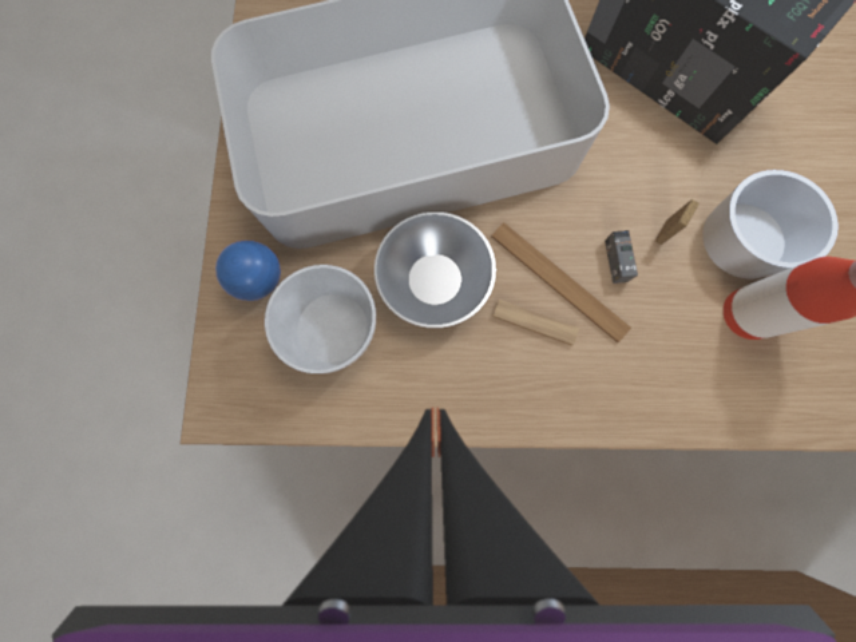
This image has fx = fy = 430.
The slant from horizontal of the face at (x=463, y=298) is 43°.
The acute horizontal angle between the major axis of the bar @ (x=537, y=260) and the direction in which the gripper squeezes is 43°.
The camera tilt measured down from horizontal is 78°.
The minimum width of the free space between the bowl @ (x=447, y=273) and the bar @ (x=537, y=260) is 33 mm.
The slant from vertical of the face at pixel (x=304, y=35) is 0°.
